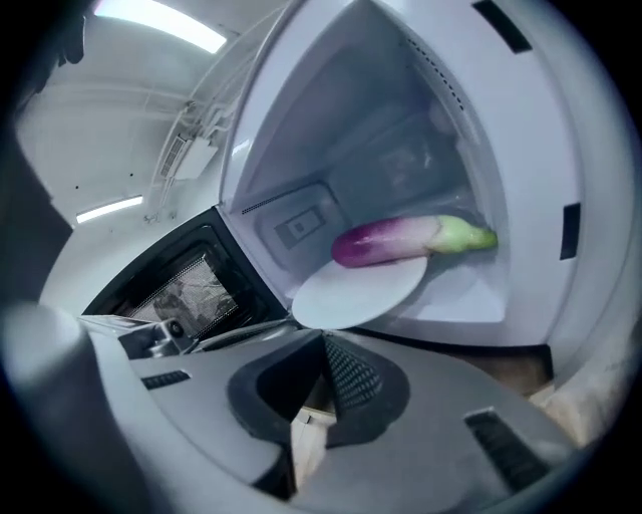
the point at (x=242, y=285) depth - 0.24 m.
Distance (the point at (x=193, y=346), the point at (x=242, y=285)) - 0.15 m.
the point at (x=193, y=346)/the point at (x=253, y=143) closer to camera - The point at (x=253, y=143).
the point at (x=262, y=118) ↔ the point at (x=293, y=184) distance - 0.21 m.
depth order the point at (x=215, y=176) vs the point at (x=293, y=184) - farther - The point at (x=215, y=176).
